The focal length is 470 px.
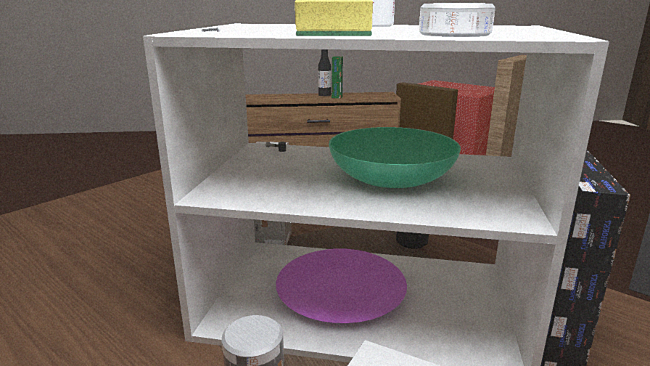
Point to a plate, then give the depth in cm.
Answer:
(341,285), 82.4 cm

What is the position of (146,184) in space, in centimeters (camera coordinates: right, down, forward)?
(-50.6, 0.3, 132.3)

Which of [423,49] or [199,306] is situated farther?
[199,306]

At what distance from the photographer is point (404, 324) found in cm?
73.2

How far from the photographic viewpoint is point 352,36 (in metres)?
0.537

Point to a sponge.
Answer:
(334, 17)

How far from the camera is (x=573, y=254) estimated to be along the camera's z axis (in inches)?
22.70

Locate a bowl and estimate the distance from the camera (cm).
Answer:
(394, 152), 78.4 cm

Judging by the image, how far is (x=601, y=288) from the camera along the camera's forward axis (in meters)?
0.584

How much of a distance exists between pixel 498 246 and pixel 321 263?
33.4 cm

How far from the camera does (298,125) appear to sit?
206.3 cm

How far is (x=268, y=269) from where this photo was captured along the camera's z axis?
2.889ft

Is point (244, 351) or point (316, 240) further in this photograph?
point (316, 240)

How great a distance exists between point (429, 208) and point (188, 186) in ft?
1.111

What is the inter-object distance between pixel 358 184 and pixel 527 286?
0.912ft

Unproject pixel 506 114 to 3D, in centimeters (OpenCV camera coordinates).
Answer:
(93.2, -35.2, 238.8)

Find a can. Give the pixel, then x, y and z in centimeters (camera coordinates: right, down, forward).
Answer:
(456, 19), at (14.5, -18.0, 51.4)

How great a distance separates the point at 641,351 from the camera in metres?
0.691

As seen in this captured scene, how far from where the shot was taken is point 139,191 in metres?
1.273

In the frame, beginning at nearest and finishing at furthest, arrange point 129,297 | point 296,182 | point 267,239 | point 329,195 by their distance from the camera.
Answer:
point 329,195 < point 296,182 < point 129,297 < point 267,239

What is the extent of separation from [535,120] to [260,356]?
0.496 metres
